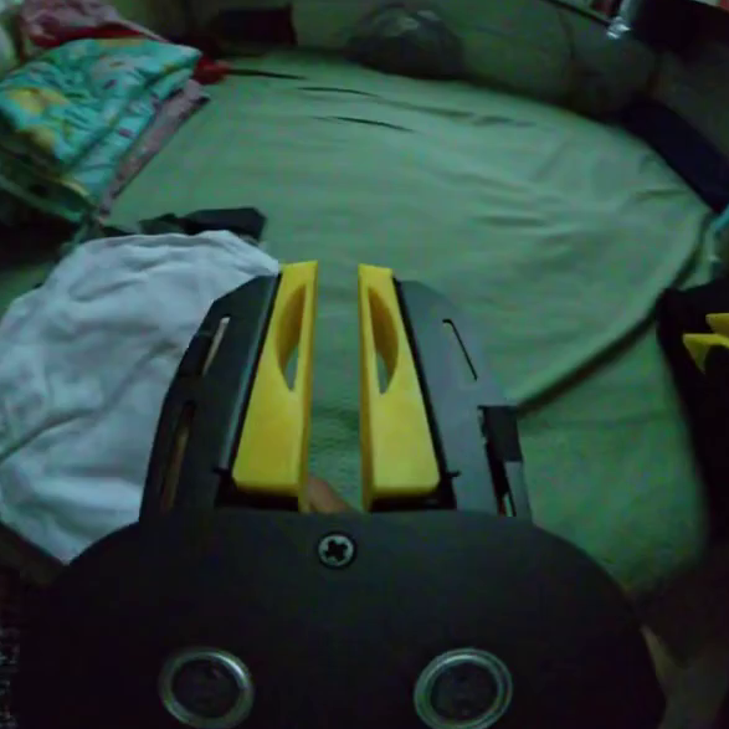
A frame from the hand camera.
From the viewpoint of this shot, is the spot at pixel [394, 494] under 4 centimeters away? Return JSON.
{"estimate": false}
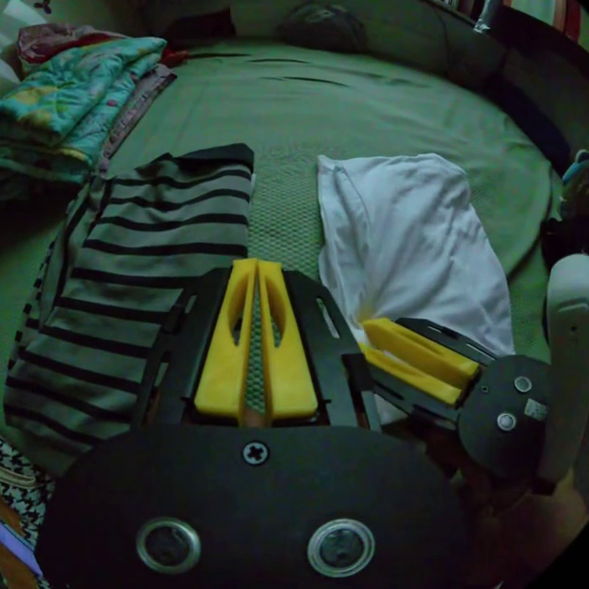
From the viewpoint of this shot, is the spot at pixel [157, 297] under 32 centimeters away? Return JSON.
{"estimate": true}
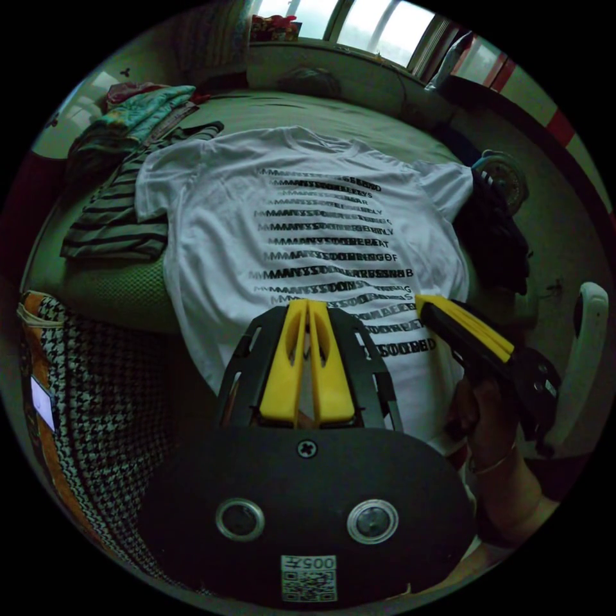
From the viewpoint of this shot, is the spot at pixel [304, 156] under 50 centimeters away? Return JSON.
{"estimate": true}
